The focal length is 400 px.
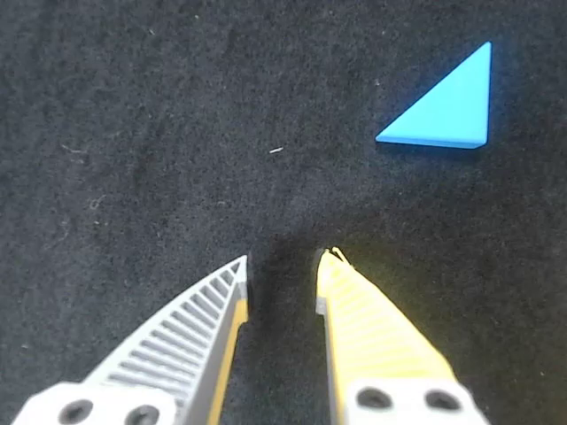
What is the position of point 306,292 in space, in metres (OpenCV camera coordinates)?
(0.011, 0.029, 0.135)

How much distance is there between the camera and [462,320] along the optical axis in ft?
0.45

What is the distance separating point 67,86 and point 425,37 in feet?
0.39

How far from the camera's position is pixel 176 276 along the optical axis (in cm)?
13.3

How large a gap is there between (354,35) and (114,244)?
0.345 ft

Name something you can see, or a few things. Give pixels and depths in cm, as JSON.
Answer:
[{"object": "blue triangle", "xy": [452, 110], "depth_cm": 12.7}]

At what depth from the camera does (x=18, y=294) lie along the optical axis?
132 millimetres

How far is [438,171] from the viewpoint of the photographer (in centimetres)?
13.6

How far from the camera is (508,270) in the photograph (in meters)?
0.14

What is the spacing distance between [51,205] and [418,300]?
0.12 m

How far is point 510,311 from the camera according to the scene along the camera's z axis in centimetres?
13.8

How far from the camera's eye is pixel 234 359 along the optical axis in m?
0.13

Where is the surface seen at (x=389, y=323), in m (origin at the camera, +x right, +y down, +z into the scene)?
(0.027, 0.027, 0.094)

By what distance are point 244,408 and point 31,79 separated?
12.9cm

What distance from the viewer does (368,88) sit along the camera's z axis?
135 mm
